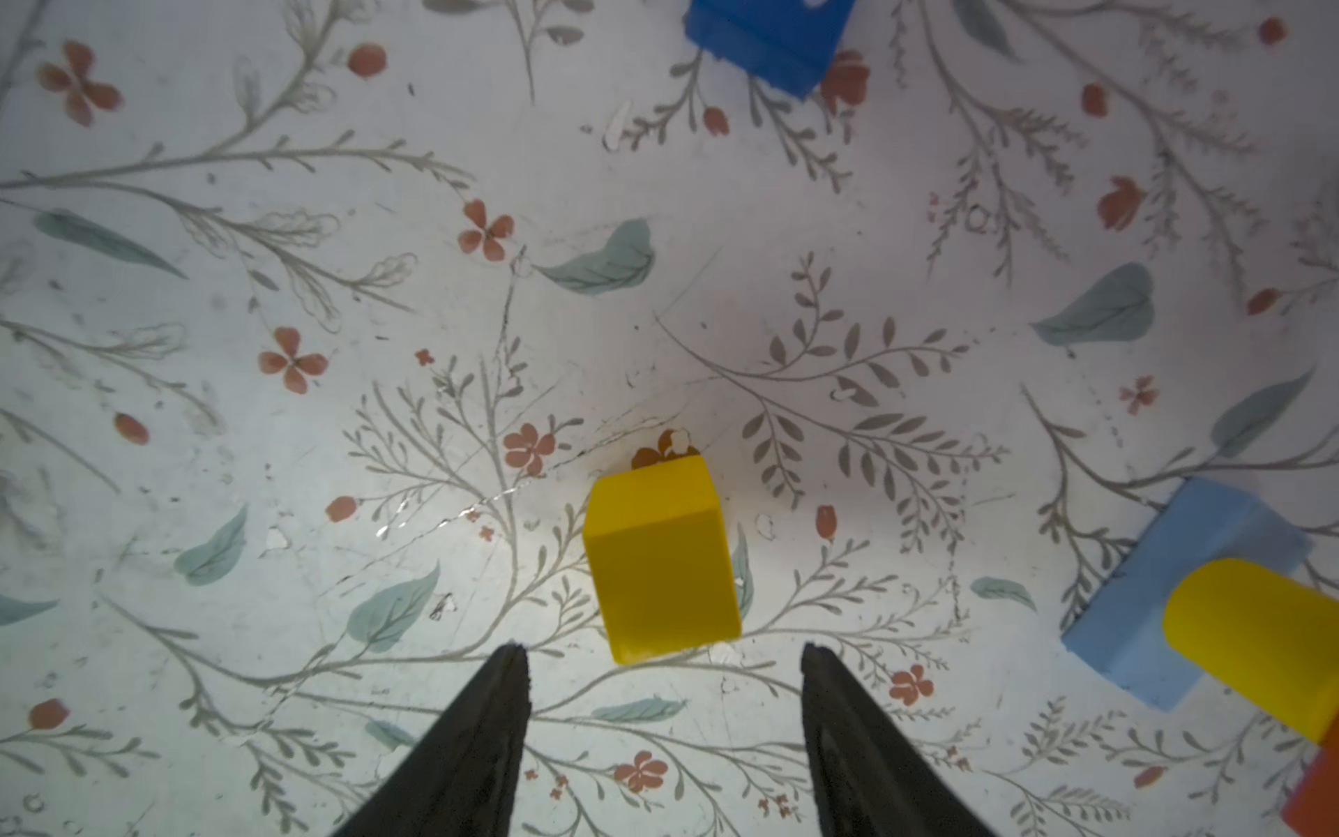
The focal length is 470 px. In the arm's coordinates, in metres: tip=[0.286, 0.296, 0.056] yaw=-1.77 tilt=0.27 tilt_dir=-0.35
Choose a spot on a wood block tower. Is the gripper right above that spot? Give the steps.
Wood block tower: at (1188, 579)
Spot straight below the gripper: (658, 648)
Gap right in the picture ≈ 0.146 m
Gap up in the picture ≈ 0.000 m
Picture right, in the arm's axes = (cos(yaw), sin(yaw)) = (cos(-1.77), sin(-1.77)) = (-0.198, -0.980)
Picture up, in the arm's axes = (-sin(yaw), cos(yaw)) = (0.980, -0.198)
Move = gap right × picture right + gap up × picture up = 0.146 × (-0.198, -0.980) + 0.000 × (0.980, -0.198) = (-0.029, -0.143) m
Goal = tip + move = (0.286, 0.296) + (-0.029, -0.143) = (0.257, 0.153) m
Length of the move = √((-0.029)² + (-0.143)²) = 0.146 m
Lined up (within 0.02 m)? 0.146 ≥ 0.02, so no
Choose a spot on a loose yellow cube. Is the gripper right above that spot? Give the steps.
Loose yellow cube: at (660, 559)
Spot straight below the gripper: (658, 648)
Gap right in the picture ≈ 0.001 m
Gap up in the picture ≈ 0.021 m
Picture right, in the arm's axes = (cos(yaw), sin(yaw)) = (cos(-1.77), sin(-1.77)) = (-0.198, -0.980)
Picture up, in the arm's axes = (-sin(yaw), cos(yaw)) = (0.980, -0.198)
Move = gap right × picture right + gap up × picture up = 0.001 × (-0.198, -0.980) + 0.021 × (0.980, -0.198) = (0.020, -0.005) m
Goal = tip + move = (0.286, 0.296) + (0.020, -0.005) = (0.306, 0.291) m
Length of the move = √(0.020² + (-0.005)²) = 0.021 m
Lined up (within 0.02 m)? 0.021 ≥ 0.02, so no
